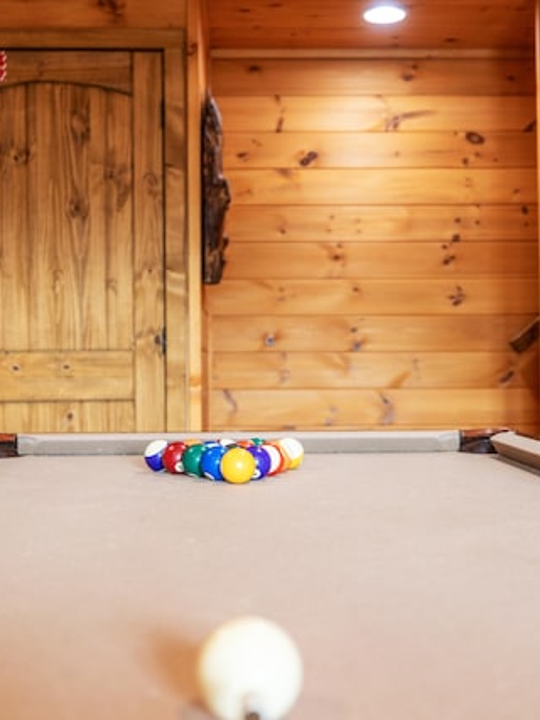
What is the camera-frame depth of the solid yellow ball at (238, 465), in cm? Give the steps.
Edge pixels: (238, 447), (238, 484)
Physical size across the view: about 7.0 cm
Size in the image = 484 - 447 = 37 px
Focal length: about 760 px
Depth = focal length * physical size / size in the image = 760 * 7.0 / 37 = 143.8 cm
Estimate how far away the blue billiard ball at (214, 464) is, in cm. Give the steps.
Edge pixels: (215, 442), (210, 480)
Physical size across the view: about 7.3 cm
Size in the image = sqrt((215 - 210)^2 + (480 - 442)^2) = 38 px
Depth = focal length * physical size / size in the image = 760 * 7.3 / 38 = 146.0 cm
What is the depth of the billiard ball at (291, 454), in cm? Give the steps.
Edge pixels: (289, 437), (289, 471)
Physical size across the view: about 7.0 cm
Size in the image = 471 - 437 = 34 px
Depth = focal length * physical size / size in the image = 760 * 7.0 / 34 = 156.5 cm
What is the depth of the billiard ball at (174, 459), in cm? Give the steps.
Edge pixels: (174, 441), (174, 473)
Physical size across the view: about 6.5 cm
Size in the image = 473 - 441 = 32 px
Depth = focal length * physical size / size in the image = 760 * 6.5 / 32 = 154.4 cm
